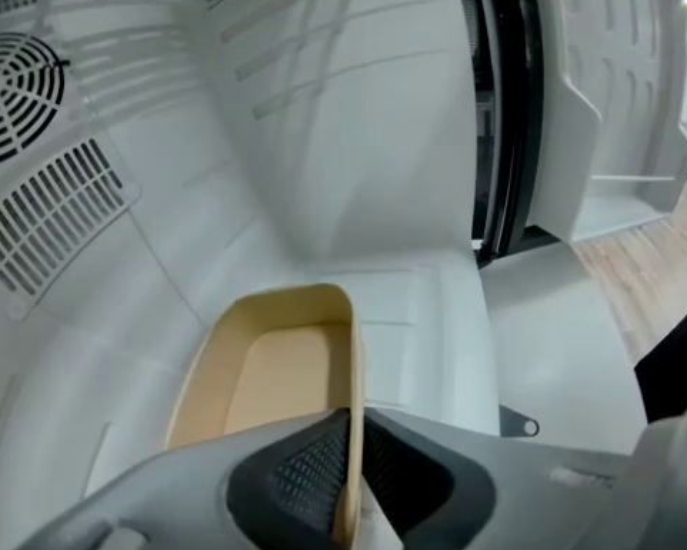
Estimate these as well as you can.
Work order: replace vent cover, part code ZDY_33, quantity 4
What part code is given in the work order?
ZDY_33
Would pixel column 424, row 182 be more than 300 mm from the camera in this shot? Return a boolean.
False
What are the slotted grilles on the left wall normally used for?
Letting air flow through
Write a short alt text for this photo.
A gripper holds an empty beige container inside a white refrigerator compartment.
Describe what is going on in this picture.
A gripper with dark textured fingertips is holding the rim of an empty beige container inside a white fridge-like compartment. Vents are visible on the left, and an open door with molded shelves is on the right. A bit of light wood-look floor shows beyond the door.
